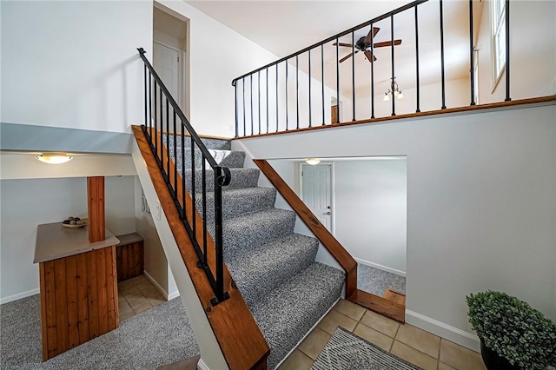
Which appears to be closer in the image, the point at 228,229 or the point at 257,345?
the point at 257,345

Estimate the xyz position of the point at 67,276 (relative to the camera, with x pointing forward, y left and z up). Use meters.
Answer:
(2.22, 2.14, -0.93)

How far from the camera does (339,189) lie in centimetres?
463

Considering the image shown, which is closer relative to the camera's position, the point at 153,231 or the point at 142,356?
the point at 142,356

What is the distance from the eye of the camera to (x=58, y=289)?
2172 mm

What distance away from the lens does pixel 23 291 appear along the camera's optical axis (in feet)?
10.5

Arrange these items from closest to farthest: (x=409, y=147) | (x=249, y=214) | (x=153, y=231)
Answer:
1. (x=409, y=147)
2. (x=249, y=214)
3. (x=153, y=231)

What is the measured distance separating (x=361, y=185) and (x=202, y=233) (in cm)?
367

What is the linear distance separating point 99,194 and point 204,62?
7.52 ft

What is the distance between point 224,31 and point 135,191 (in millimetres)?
3405

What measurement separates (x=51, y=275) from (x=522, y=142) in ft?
12.4

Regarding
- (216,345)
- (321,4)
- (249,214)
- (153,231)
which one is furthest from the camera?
(153,231)

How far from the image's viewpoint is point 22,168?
91.5 inches

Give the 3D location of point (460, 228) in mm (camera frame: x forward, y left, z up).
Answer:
(1337, -1117, -268)

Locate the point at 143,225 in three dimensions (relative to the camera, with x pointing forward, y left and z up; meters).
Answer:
(4.07, 2.49, -0.75)

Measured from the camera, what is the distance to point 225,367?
1.00 metres

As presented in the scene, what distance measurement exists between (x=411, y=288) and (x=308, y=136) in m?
1.43

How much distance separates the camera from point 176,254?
137cm

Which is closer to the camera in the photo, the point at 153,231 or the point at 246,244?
the point at 246,244

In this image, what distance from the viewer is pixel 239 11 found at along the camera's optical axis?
3.15m

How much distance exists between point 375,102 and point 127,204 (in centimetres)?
697

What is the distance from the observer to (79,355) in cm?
216

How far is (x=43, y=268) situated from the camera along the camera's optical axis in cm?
208
